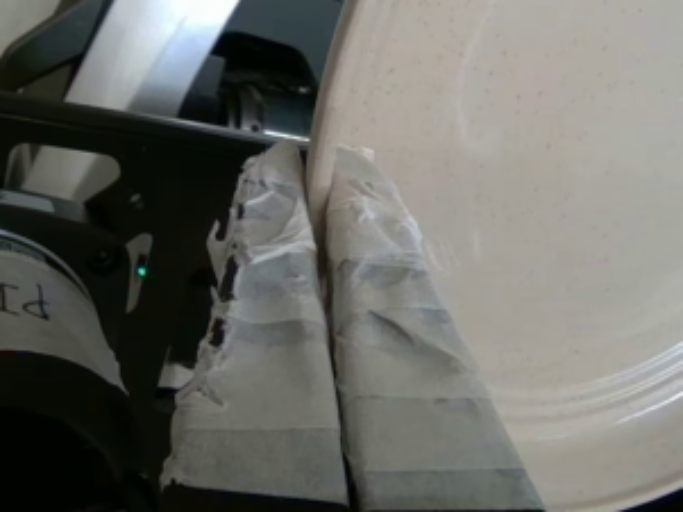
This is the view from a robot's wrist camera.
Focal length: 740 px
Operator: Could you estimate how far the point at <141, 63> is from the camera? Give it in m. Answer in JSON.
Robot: {"answer_m": 0.538}
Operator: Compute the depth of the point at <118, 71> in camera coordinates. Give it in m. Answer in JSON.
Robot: {"answer_m": 0.536}
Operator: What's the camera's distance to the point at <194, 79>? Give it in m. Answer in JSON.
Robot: {"answer_m": 0.573}
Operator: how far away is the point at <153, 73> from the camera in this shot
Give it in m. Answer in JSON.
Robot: {"answer_m": 0.543}
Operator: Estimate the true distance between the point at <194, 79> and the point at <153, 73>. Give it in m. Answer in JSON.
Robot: {"answer_m": 0.040}
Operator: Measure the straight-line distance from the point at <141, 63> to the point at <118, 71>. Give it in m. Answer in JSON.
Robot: {"answer_m": 0.019}
